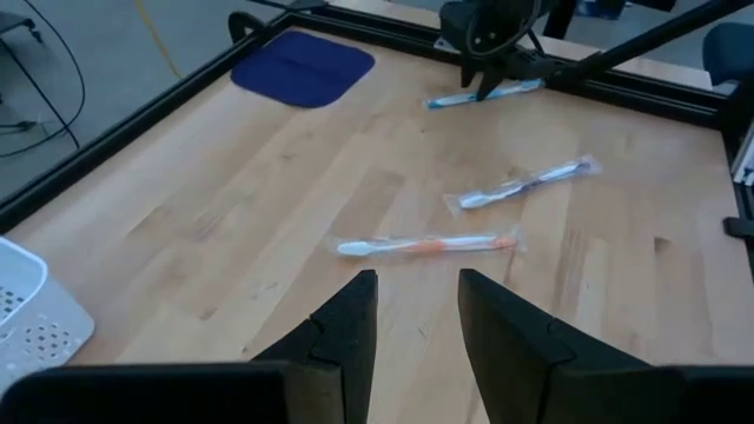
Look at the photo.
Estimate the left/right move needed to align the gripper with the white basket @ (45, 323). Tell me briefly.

About 25.5 cm to the left, I think.

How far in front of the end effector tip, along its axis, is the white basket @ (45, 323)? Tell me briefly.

13.5 cm more.

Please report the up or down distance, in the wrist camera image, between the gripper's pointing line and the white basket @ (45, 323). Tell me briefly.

Approximately 11.2 cm down.

